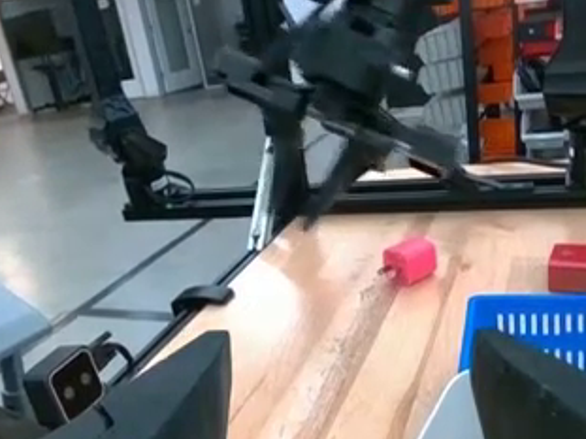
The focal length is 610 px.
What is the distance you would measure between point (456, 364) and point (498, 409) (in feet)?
1.158

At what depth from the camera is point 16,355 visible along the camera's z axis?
0.798 metres

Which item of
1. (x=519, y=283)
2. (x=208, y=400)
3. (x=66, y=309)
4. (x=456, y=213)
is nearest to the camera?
(x=208, y=400)

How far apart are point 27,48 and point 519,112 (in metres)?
3.617

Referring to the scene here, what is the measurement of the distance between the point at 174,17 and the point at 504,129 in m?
3.167

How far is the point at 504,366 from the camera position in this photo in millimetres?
91

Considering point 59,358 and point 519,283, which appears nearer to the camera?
point 59,358

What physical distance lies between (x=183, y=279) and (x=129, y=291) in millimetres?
257

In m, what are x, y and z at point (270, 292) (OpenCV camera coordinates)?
(-0.022, 0.072, 0.586)

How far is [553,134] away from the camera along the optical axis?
7.669 feet

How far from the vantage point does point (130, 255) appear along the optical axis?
319.9 centimetres

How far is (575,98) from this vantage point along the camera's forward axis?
0.636m

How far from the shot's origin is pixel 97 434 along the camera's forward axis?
6.5cm

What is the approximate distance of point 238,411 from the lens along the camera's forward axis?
417 millimetres

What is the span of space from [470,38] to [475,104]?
271 mm

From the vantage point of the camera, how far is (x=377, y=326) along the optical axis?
0.492 meters

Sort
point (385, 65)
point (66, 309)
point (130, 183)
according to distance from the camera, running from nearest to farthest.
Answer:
point (385, 65) < point (130, 183) < point (66, 309)

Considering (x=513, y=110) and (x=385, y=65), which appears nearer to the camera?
(x=385, y=65)

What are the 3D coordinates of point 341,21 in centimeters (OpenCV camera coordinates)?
(3.3, -13.2, 41.3)

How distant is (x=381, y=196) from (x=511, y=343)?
0.656 metres

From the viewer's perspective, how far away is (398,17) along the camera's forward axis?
1.406ft

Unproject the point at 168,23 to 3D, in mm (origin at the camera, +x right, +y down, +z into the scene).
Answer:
(-983, -1543, 4866)

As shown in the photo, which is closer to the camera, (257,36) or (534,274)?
(534,274)
